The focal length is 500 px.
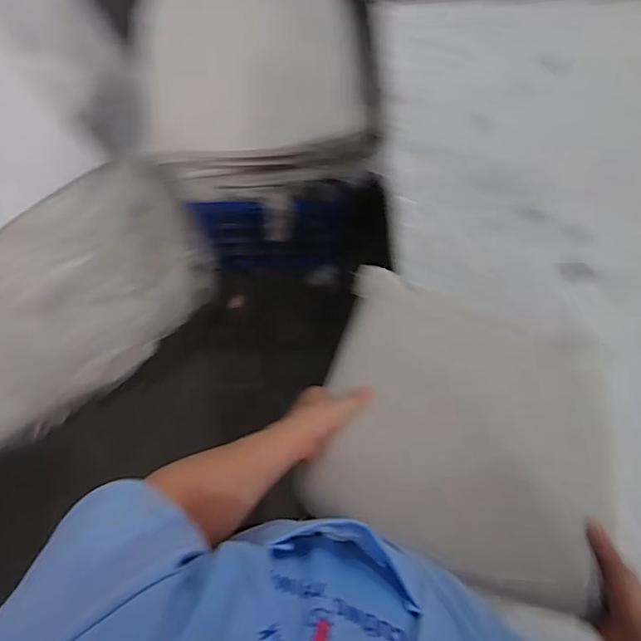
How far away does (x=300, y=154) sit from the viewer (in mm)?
1206

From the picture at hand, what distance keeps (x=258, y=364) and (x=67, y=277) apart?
23.20 inches

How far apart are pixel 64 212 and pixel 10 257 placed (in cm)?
16.7

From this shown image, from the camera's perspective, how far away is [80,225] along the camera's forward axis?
1265 mm

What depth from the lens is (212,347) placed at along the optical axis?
1.53 metres

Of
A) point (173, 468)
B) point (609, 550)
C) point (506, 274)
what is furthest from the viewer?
point (506, 274)

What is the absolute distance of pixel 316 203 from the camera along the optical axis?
1.43 meters

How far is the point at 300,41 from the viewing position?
115.8cm

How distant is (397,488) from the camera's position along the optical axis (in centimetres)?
69.5

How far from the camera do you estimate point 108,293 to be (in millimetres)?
1321

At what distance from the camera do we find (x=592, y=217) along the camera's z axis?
41.43 inches

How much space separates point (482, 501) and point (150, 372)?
1080 millimetres

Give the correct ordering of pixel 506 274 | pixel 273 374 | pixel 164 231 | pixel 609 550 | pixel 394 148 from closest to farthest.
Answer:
pixel 609 550, pixel 506 274, pixel 394 148, pixel 164 231, pixel 273 374

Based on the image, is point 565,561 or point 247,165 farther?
point 247,165

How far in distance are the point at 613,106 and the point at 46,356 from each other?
1.45 m

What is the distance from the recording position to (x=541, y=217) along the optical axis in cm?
92.9

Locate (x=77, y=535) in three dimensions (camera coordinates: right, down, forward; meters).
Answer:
(-0.151, 0.134, 0.310)

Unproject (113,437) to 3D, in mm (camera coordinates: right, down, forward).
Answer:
(-595, 337, 1427)

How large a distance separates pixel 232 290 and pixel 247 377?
0.27m

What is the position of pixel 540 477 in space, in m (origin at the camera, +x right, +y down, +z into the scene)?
(0.313, 0.222, 0.705)

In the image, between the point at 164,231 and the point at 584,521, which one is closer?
the point at 584,521

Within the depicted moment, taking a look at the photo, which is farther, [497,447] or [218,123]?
[218,123]

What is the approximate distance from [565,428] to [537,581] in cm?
22.9
